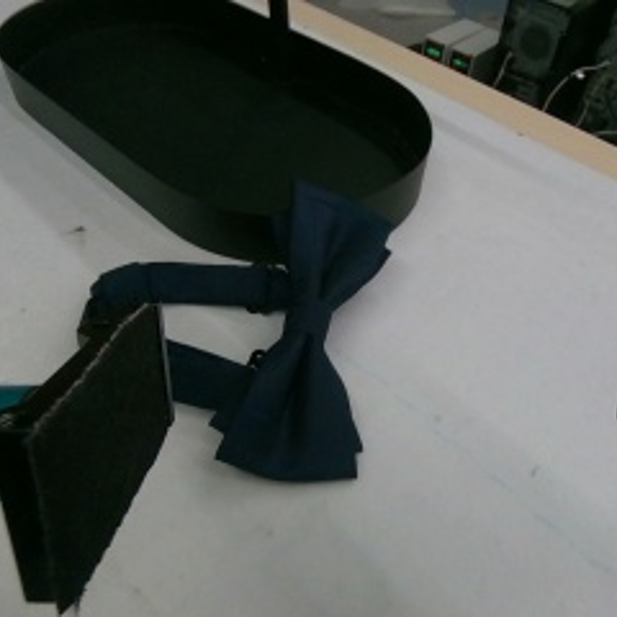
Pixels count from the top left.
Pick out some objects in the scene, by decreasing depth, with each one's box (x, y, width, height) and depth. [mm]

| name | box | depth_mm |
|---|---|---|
| power supply box | [447, 28, 52, 54] | 1554 |
| black computer tower | [496, 0, 121, 118] | 1351 |
| navy blue bow tie | [82, 185, 311, 296] | 194 |

